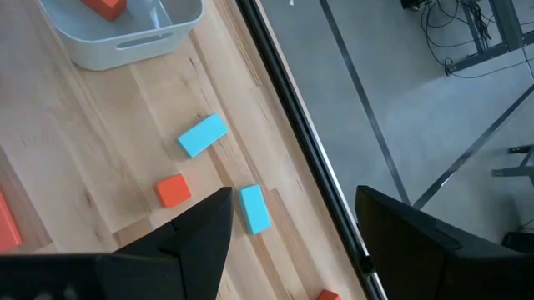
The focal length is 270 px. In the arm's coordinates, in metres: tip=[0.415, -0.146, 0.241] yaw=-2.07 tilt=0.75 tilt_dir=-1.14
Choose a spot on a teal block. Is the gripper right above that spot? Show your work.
Teal block: at (210, 129)
Spot straight below the gripper: (179, 205)
Gap right in the picture ~ 0.028 m
Gap up in the picture ~ 0.095 m
Picture right, in the arm's axes = (cos(yaw), sin(yaw)) = (cos(-2.07), sin(-2.07)) = (-0.479, -0.878)
Picture up, in the arm's axes = (-sin(yaw), cos(yaw)) = (0.878, -0.479)
Move = gap right * picture right + gap up * picture up = 0.028 * (-0.479, -0.878) + 0.095 * (0.878, -0.479) = (0.070, -0.070) m
Goal = tip + move = (0.415, -0.146) + (0.070, -0.070) = (0.485, -0.216) m
Distance to move = sqrt(0.070**2 + (-0.070)**2) = 0.099 m
Lined up (within 0.02 m)? 0.099 >= 0.02, so no
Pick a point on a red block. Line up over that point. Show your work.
Red block: at (10, 236)
Spot straight below the gripper: (179, 205)
Gap right in the picture ~ -0.144 m
Gap up in the picture ~ -0.029 m
Picture right, in the arm's axes = (cos(yaw), sin(yaw)) = (cos(-2.07), sin(-2.07)) = (-0.479, -0.878)
Picture up, in the arm's axes = (-sin(yaw), cos(yaw)) = (0.878, -0.479)
Move = gap right * picture right + gap up * picture up = -0.144 * (-0.479, -0.878) + (-0.029) * (0.878, -0.479) = (0.044, 0.140) m
Goal = tip + move = (0.415, -0.146) + (0.044, 0.140) = (0.459, -0.006) m
Distance to move = sqrt(0.044**2 + 0.140**2) = 0.147 m
Lined up to begin with (within 0.02 m)? 0.147 >= 0.02, so no
